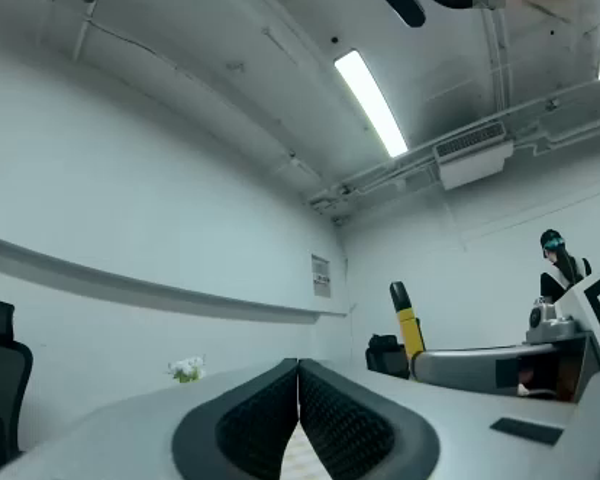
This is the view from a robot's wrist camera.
Check whether the distance from the camera to the point at column 455, row 93 is below 4 m. Yes or no? -> yes
Check whether the distance from the camera to the point at column 354, row 138 is below 1.4 m. Yes or no? -> no
Check whether the distance from the camera to the point at column 464, row 180 is below 1.6 m. Yes or no? -> no
Check whether the distance from the camera to the point at column 321, row 269 is below 2 m. Yes or no? -> no
Check whether the distance from the camera to the point at column 102, row 142 is below 2.2 m. Yes or no? -> yes
Check whether the distance from the camera to the point at column 165, row 189 is below 3 m. Yes or no? -> yes
How far is the point at column 354, row 138 located from the point at column 455, row 93 (meters)? -> They're about 1.3 m apart.
Depth estimate for the point at column 193, row 225, please. I need it in meters. -> About 1.7 m.
